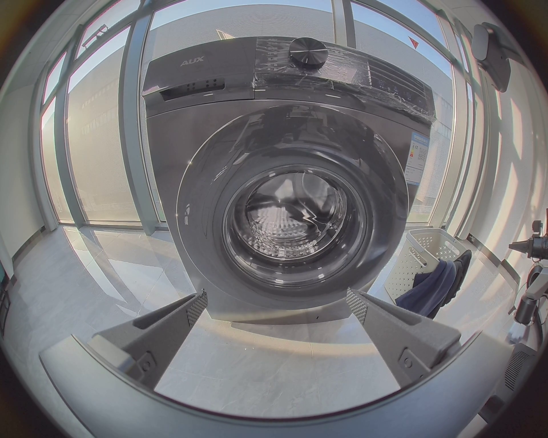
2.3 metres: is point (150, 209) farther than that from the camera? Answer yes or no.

No

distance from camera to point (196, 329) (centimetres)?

It's about 49 centimetres away.

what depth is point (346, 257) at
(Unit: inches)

Close to 13 inches.

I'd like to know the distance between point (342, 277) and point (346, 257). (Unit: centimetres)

roughly 5 centimetres

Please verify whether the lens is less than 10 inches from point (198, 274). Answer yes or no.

No

